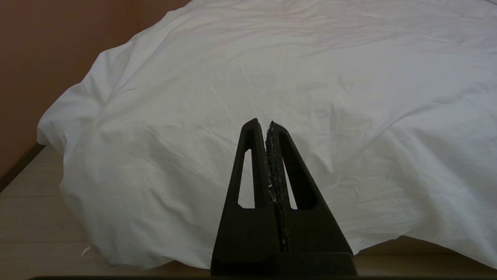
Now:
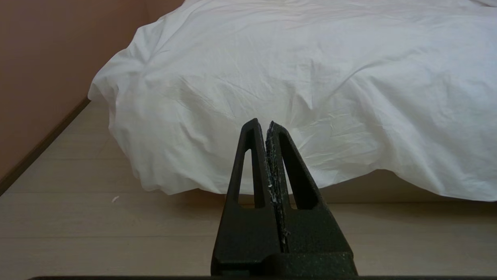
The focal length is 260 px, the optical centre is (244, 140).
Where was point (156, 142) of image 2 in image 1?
[118, 214]
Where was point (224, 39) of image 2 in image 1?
[210, 72]
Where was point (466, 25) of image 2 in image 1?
out of view
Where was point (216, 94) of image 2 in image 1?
[199, 151]
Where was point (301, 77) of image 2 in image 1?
[318, 128]
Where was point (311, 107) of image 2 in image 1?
[331, 169]
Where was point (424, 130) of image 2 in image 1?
[485, 196]
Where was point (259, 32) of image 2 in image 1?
[258, 62]
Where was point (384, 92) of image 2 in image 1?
[433, 149]
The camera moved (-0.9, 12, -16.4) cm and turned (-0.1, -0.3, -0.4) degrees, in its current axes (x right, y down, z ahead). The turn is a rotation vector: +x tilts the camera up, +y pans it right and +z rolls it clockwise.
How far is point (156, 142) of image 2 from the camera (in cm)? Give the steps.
Match in image 1: (118, 214)
Lens distortion: small
Without the rotation = (118, 214) rotated by (0.1, 0.3, 0.4) degrees = (119, 212)
Shift in y = 212 - 142 = 70 px
Pixels from centre = 212 - 140 = 72 px
Depth = (focal length * move down - pixels from centre * move ahead) / shift = (260 * 12 - 72 * (-16.4)) / 70 = (3120 - (-1180.8)) / 70 = 4300.8 / 70 = 61.4 cm
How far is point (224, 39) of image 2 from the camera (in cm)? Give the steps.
Match in image 1: (210, 72)
Lens distortion: small
Without the rotation = (210, 72) rotated by (0.1, 0.3, 0.4) degrees = (212, 71)
Shift in y = 71 - 39 = 32 px
Pixels from centre = 71 - 140 = -69 px
Depth = (focal length * move down - pixels from centre * move ahead) / shift = (260 * 12 - (-69) * (-16.4)) / 32 = (3120 - 1131.6) / 32 = 1988.4 / 32 = 62.1 cm
